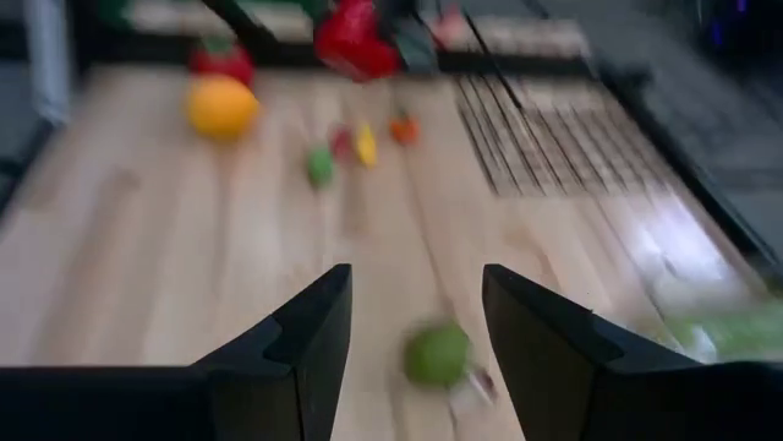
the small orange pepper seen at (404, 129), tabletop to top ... 2.2 cm.
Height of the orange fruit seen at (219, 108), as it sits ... 5.3 cm.
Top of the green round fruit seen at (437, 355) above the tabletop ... 3.9 cm.
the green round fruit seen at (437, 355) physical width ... 4.5 cm.
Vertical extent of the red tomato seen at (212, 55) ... 6.1 cm.
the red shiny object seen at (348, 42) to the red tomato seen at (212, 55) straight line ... 37.0 cm.
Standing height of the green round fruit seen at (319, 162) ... 2.5 cm.
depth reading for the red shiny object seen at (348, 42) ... 14.7 cm.
